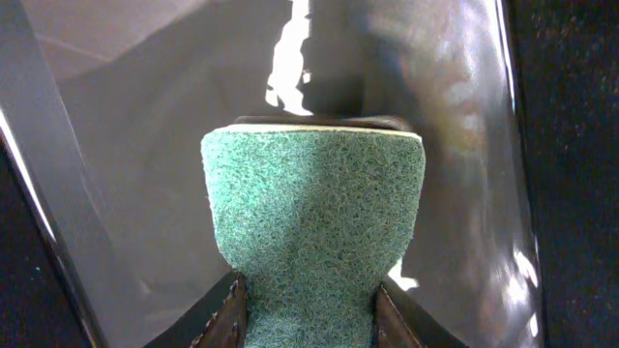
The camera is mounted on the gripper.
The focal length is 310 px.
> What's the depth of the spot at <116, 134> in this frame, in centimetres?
The spot at <116, 134> has a depth from the camera of 11.1 cm.
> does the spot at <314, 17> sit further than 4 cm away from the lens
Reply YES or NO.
YES.
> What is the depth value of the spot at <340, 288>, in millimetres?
The spot at <340, 288> is at a depth of 83 mm.
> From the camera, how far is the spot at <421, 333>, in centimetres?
The spot at <421, 333> is at a depth of 6.0 cm.
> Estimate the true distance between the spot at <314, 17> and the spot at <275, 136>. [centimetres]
Measured in 3D, the distance from the spot at <314, 17> to the spot at <275, 136> is 5.0 cm.
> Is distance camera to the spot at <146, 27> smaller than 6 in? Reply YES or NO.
YES.
